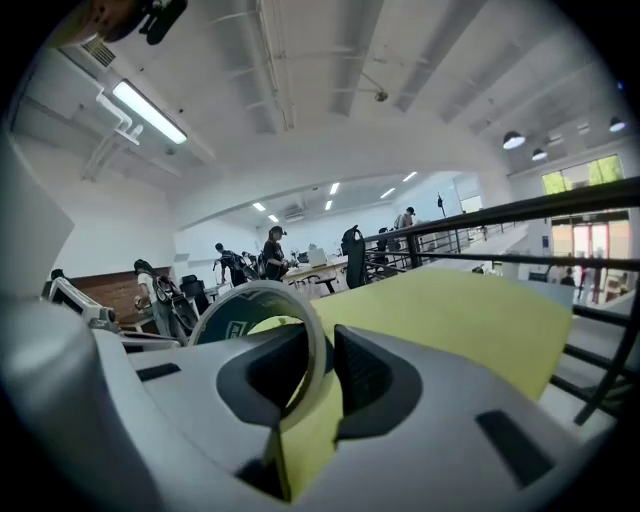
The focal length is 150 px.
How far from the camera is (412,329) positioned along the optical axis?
0.342m

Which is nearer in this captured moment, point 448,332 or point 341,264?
point 448,332

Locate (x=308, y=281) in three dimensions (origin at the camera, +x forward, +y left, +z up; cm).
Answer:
(492.7, 43.5, -93.7)

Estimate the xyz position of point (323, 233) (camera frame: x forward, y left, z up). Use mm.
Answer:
(5372, -67, 710)

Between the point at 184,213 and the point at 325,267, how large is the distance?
2979 mm

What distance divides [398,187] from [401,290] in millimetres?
5526

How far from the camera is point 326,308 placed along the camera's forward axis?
2.104ft

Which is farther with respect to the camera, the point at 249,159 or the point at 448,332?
the point at 249,159

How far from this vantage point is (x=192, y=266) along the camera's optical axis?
278.2 cm

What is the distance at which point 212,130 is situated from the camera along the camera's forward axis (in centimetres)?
180.3

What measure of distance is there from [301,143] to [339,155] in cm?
74.5

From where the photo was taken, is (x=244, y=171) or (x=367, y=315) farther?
(x=244, y=171)

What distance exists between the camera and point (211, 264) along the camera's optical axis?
3505mm

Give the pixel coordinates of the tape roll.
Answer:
(263, 318)

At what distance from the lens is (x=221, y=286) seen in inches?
128.98

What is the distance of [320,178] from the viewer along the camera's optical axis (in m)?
2.501

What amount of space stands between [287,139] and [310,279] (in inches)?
160.83

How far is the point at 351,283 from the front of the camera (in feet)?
4.881
